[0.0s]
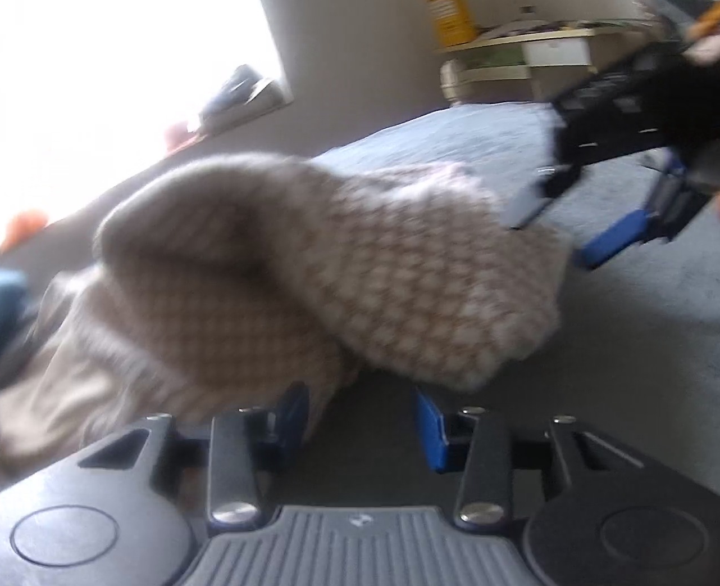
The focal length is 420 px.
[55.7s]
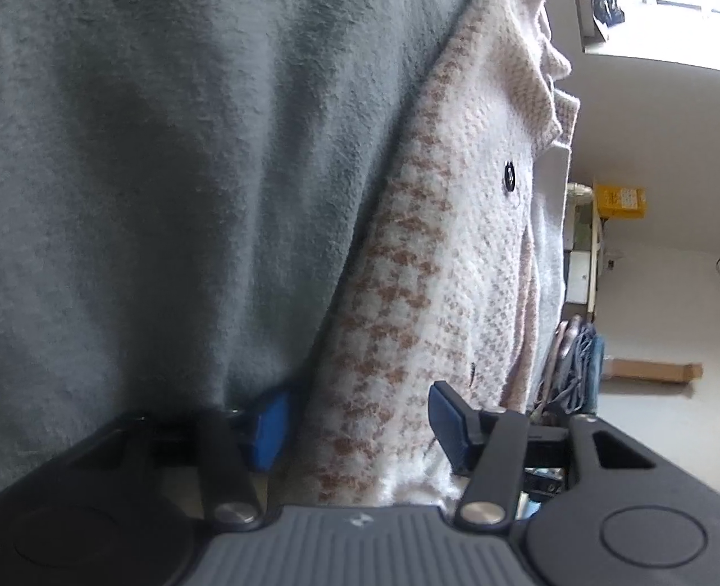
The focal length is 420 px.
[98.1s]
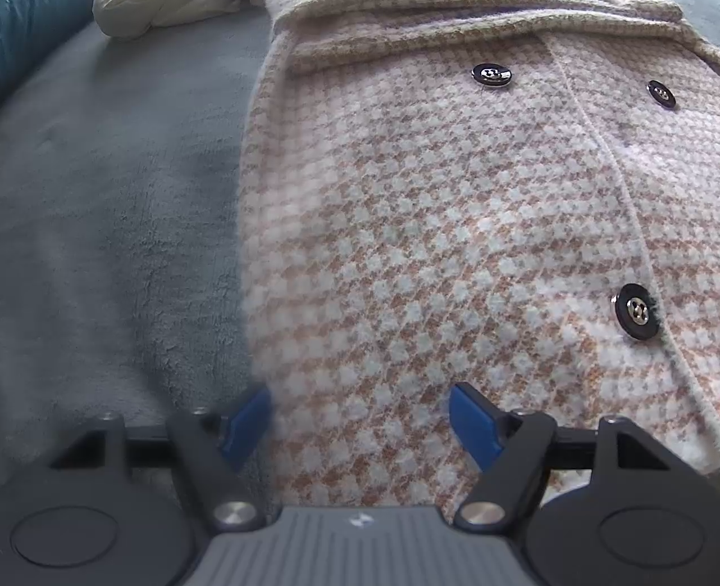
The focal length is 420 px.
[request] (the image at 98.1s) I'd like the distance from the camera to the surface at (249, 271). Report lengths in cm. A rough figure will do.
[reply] approx. 21 centimetres
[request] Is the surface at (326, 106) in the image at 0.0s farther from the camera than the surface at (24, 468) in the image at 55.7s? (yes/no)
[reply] yes
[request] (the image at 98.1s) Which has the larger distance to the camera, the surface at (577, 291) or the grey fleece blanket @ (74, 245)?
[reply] the grey fleece blanket @ (74, 245)
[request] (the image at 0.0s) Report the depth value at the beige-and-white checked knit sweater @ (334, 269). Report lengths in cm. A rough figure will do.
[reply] approx. 26 centimetres
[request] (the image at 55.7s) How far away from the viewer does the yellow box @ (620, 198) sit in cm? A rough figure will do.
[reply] approx. 200 centimetres
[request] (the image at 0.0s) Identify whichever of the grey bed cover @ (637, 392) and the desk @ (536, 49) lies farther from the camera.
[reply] the desk
